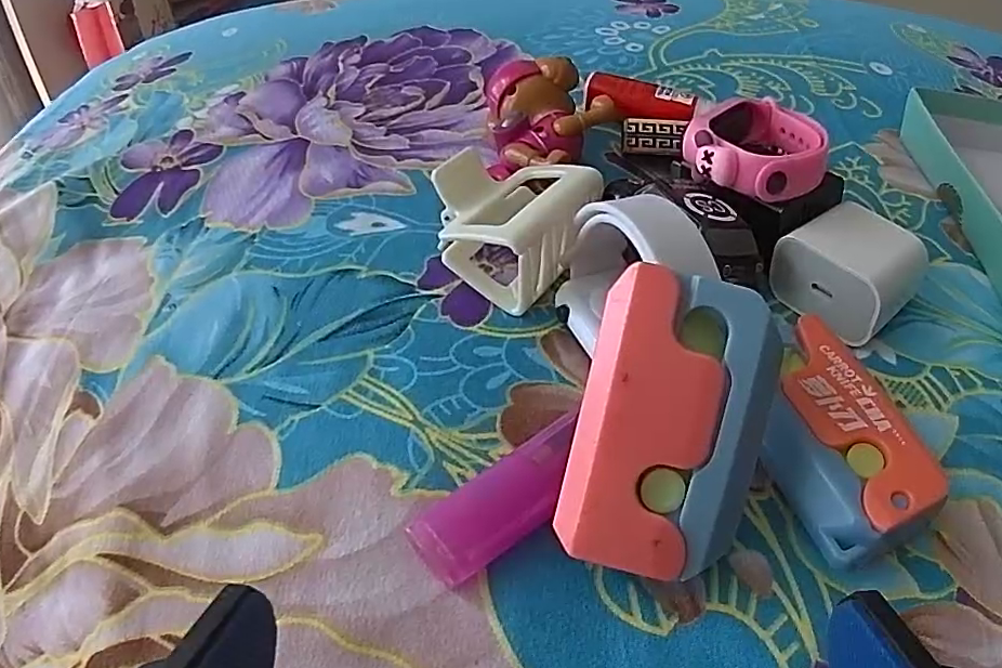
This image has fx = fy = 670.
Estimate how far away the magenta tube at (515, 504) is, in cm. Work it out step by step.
True size ≈ 2.0 cm
Opposite edges: (489, 466), (534, 532)
Size in pixels = √((534 − 489)² + (532 − 466)²) = 80 px
Distance from the camera = focal length × true size ÷ size in pixels = 670 × 2.0 ÷ 80 = 16.8 cm
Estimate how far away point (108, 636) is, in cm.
14.8
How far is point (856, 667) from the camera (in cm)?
9.5
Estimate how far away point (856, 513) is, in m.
0.14
